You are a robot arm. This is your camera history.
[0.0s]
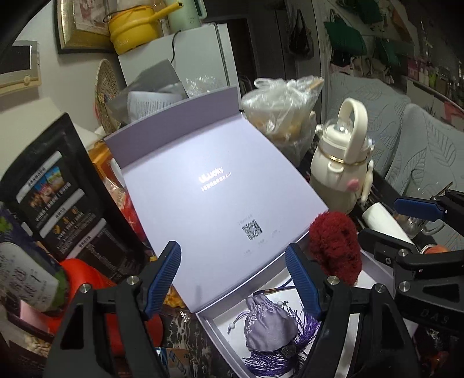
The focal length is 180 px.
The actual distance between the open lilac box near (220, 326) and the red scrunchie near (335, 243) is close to 176 mm.
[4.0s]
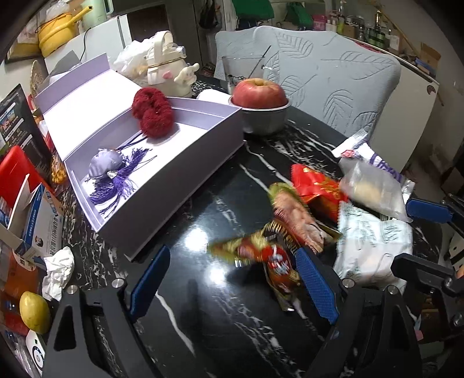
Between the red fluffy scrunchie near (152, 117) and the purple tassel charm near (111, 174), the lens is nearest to the purple tassel charm.
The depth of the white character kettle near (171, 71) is 289 mm.
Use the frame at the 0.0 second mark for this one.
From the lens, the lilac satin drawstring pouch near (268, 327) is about 154 mm away.
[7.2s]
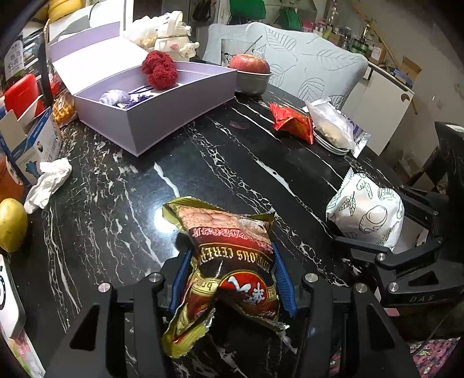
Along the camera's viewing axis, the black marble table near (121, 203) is 141 mm out.
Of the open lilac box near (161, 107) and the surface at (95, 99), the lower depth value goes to the open lilac box near (161, 107).
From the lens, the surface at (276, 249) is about 103 mm away.
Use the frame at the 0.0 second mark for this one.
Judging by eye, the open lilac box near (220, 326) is 188 mm from the camera.
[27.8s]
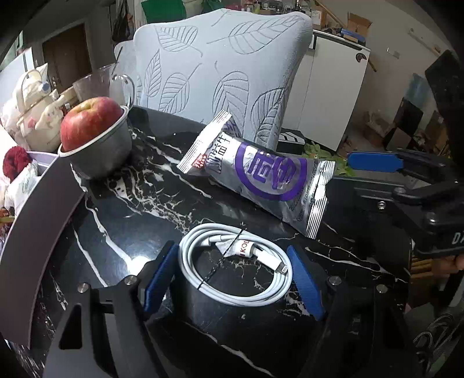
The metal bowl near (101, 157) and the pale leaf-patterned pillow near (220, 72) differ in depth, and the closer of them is the metal bowl.
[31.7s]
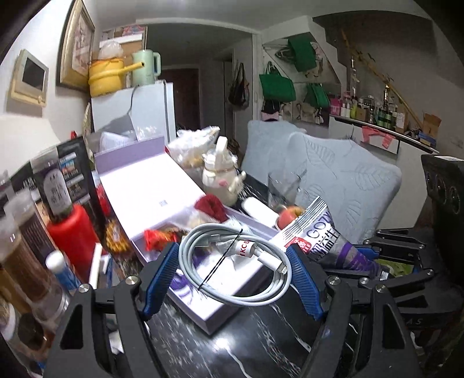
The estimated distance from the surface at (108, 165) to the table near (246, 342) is 500 mm.
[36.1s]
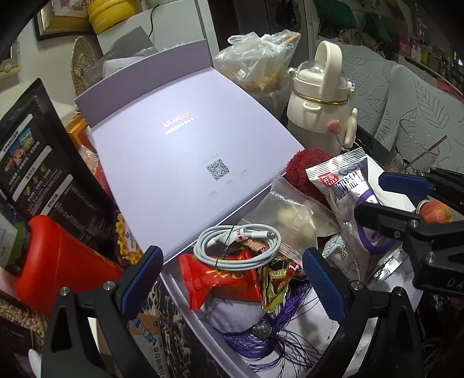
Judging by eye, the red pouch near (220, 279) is 131 mm from the camera.
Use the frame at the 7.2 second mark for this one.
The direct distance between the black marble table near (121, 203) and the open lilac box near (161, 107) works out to 114 mm.
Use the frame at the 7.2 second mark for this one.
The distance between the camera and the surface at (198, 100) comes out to 221 mm.
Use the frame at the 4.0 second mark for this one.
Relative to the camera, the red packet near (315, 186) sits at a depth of 158 mm.
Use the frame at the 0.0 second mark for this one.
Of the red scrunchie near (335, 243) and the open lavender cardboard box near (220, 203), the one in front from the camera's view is the red scrunchie.
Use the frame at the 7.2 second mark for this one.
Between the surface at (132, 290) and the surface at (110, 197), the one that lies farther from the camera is the surface at (110, 197).
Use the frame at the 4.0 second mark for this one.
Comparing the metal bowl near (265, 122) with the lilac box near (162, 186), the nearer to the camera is the lilac box.
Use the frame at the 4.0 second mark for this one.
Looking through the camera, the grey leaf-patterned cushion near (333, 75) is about 310 mm away.
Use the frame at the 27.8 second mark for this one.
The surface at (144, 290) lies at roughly 66 mm from the camera.
